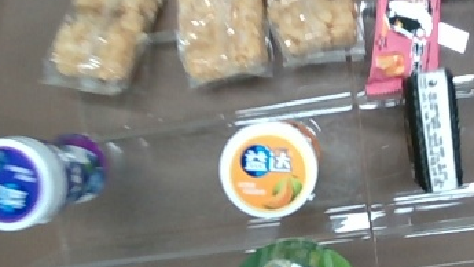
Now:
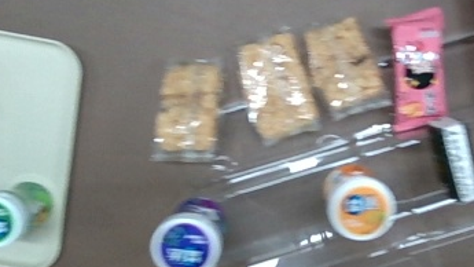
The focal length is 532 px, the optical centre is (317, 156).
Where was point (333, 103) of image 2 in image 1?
[286, 42]
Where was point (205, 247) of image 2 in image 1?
[32, 186]
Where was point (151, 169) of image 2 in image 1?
[57, 105]
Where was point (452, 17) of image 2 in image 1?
out of view
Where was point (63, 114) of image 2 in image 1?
out of view
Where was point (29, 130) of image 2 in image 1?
out of view
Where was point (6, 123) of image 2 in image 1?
out of view
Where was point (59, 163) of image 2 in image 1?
out of view
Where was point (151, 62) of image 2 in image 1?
out of view
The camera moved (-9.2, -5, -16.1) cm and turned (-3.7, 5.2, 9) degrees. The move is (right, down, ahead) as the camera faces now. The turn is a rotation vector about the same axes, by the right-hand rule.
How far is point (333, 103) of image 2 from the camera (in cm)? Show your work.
Same point in image 1: (286, 42)
Lens distortion: small
With the camera's turn undone = (286, 42) rotated by (3.7, -5.2, -9) degrees = (216, 14)
Shift in x = 216 - 333 = -117 px
Pixels from centre = 216 - 317 = -101 px
Depth = (focal length × move right - pixels from centre × move ahead) / shift = (532 × (-9.2) - (-101) × (-16.1)) / (-117) = (-4894.4 - 1626.1) / (-117) = -6520.5 / (-117) = 55.7 cm
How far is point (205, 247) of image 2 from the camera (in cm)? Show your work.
Same point in image 1: (32, 186)
Lens distortion: small
With the camera's turn undone = (32, 186) rotated by (3.7, -5.2, -9) degrees = (-26, 203)
Shift in x = -26 - 205 = -231 px
Pixels from centre = -26 - 317 = -343 px
Depth = (focal length × move right - pixels from centre × move ahead) / shift = (532 × (-9.2) - (-343) × (-16.1)) / (-231) = (-4894.4 - 5522.3) / (-231) = -10416.7 / (-231) = 45.1 cm
